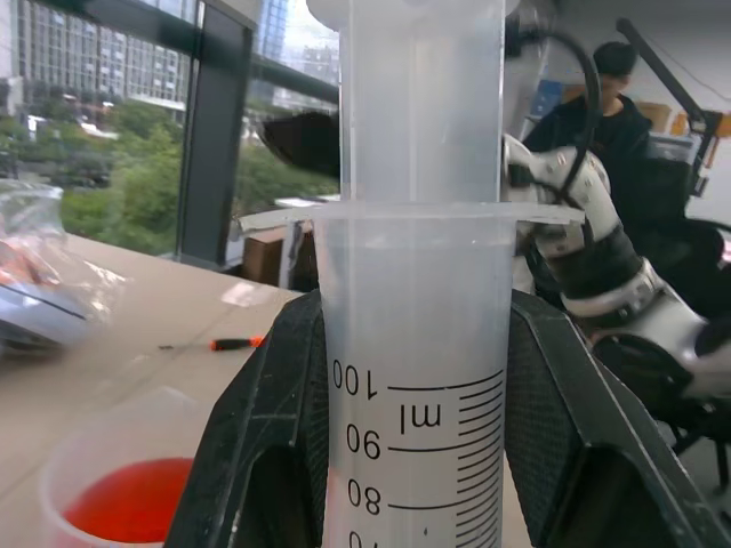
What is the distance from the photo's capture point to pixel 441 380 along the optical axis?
0.073 metres

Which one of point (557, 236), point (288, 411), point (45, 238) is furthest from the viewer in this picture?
point (45, 238)

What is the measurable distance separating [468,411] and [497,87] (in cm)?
5.6

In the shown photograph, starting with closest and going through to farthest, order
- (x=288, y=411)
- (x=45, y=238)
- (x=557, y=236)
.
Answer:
(x=288, y=411), (x=557, y=236), (x=45, y=238)

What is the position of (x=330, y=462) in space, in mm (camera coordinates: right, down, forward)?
(-6, 34, 83)

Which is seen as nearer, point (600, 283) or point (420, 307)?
point (420, 307)

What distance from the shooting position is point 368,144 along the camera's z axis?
0.077m

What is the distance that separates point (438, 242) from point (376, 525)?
51mm

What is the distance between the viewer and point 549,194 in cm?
28.9

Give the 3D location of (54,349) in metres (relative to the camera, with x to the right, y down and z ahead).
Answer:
(-0.281, 0.067, 0.408)

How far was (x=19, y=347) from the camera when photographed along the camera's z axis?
1.243ft

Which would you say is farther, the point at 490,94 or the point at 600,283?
the point at 600,283

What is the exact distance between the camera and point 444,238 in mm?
71

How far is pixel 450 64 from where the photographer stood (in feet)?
0.241

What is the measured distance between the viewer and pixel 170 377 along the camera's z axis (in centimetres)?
43.1

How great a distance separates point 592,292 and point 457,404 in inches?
11.61

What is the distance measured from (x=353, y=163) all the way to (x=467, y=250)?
0.082ft

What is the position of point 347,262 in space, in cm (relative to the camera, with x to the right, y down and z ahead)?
(-0.3, -0.2, 7.4)

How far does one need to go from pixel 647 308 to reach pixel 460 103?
1.039 ft

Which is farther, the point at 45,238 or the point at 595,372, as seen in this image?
the point at 45,238

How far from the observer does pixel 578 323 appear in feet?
1.127

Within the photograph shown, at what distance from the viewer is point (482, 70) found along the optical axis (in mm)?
75

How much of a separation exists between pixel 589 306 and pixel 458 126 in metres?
0.301
